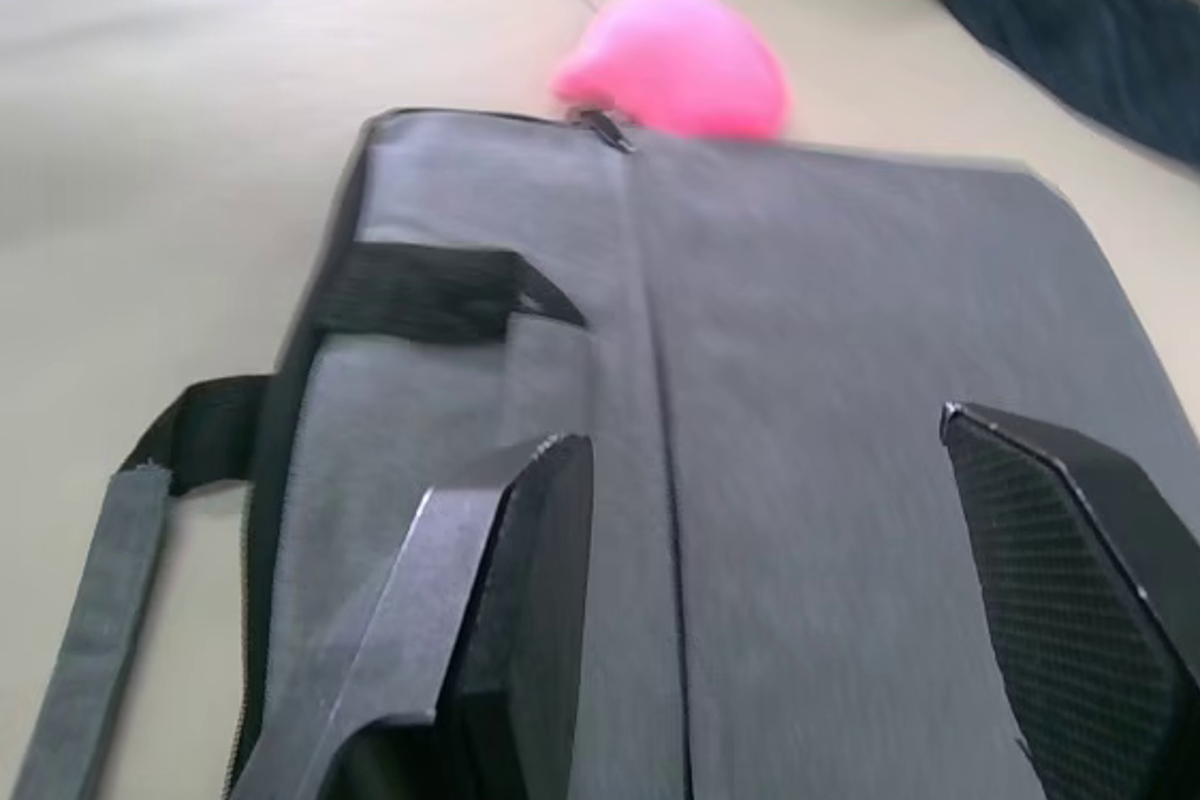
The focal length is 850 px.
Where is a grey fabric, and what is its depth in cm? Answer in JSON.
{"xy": [77, 713], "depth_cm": 19.5}
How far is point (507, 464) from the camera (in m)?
0.080
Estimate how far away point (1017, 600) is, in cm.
8.2
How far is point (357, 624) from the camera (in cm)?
6.2
